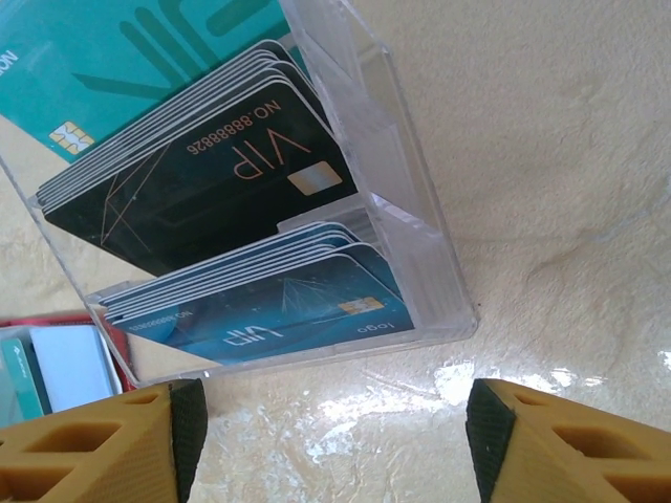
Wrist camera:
Operator: Looking down the gripper's axis, how far ahead of the tips is the teal credit card @ (87, 65)? Round it. Reply in plain English.
Robot: Along the tool axis, the teal credit card @ (87, 65) sits beyond the tool tip by 4 centimeters.
Operator: What lateral and vertical jog brings the TCP onto the line toward the teal credit card @ (87, 65)? Round it. Reply in plain English.
Robot: Before approaching the teal credit card @ (87, 65), the arm must first move 6 centimeters left and 7 centimeters up.
